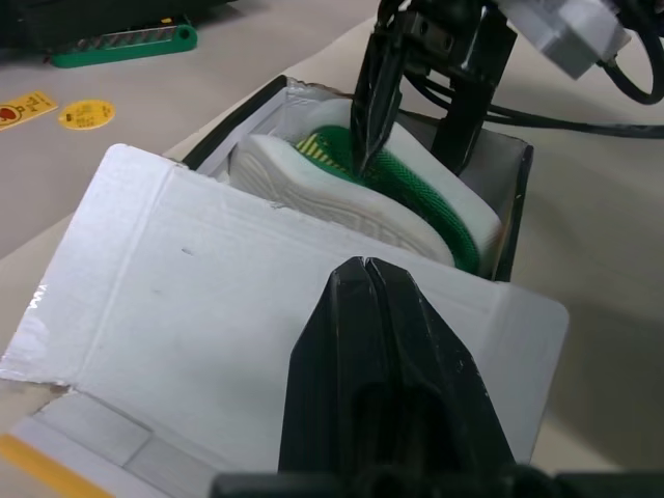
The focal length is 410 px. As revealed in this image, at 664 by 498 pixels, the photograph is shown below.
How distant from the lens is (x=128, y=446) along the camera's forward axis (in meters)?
0.155

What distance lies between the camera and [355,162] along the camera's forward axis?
21.0cm

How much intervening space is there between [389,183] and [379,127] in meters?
0.028

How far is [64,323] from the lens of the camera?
17.7 cm

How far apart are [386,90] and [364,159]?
34 millimetres

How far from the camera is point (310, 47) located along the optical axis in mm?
437

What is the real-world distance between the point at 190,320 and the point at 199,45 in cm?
36.0

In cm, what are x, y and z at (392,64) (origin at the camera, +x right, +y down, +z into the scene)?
(2.9, -8.9, 19.4)

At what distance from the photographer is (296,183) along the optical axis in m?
0.187

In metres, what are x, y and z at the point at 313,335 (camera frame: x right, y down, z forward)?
(-0.003, 0.015, 0.071)

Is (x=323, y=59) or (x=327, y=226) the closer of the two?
(x=327, y=226)

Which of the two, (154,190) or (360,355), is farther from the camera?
(154,190)

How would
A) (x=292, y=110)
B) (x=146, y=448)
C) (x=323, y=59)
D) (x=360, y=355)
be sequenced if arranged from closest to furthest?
(x=360, y=355) < (x=146, y=448) < (x=292, y=110) < (x=323, y=59)

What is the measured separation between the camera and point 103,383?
0.558 ft

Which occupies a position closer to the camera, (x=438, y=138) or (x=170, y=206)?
(x=170, y=206)

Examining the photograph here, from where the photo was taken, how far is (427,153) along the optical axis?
0.206 meters

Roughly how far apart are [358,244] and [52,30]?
14.30 inches

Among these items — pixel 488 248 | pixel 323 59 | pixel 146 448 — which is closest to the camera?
pixel 146 448

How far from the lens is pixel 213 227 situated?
0.170 metres

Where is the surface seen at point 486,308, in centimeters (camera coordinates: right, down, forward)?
(5.4, 2.1, 14.3)

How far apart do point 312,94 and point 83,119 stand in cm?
21.0

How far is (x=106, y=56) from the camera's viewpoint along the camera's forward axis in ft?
1.257

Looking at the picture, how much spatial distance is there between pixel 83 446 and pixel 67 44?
365mm
